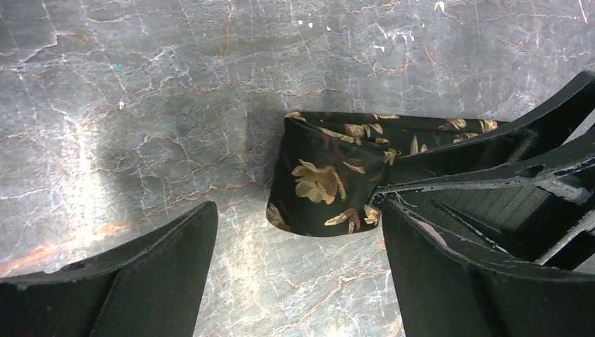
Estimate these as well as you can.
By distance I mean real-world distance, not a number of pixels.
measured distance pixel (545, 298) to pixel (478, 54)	28.1 cm.
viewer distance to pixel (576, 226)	12.2 cm.
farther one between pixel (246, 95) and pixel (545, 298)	Pixel (246, 95).
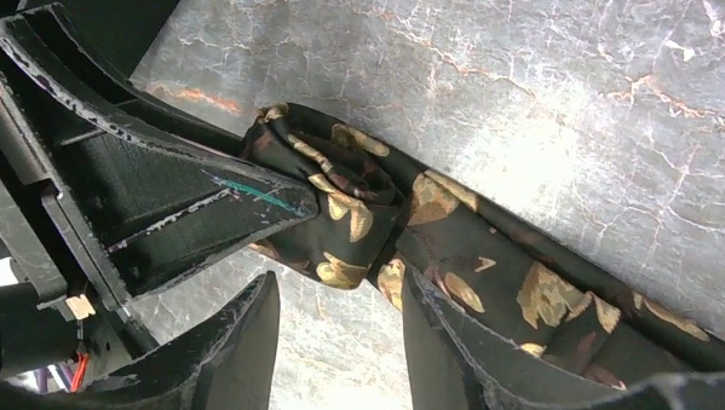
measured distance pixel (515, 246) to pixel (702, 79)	8.0 cm.
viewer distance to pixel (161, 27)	31.6 cm.
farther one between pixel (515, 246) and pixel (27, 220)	Pixel (515, 246).
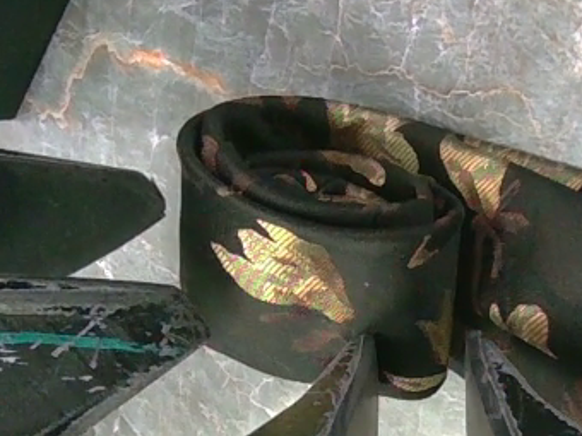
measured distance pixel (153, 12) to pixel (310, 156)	11.5 cm.
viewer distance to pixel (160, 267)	26.3 cm.
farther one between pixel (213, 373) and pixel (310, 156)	Pixel (213, 373).
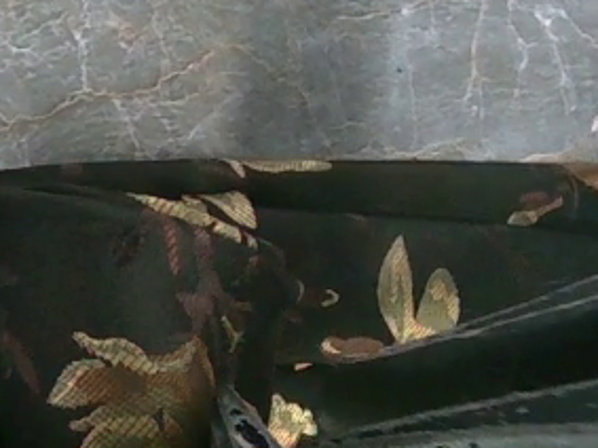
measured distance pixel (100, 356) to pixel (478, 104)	13.3 cm.
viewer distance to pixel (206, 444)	11.9 cm.
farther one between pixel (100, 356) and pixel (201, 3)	Pixel (201, 3).
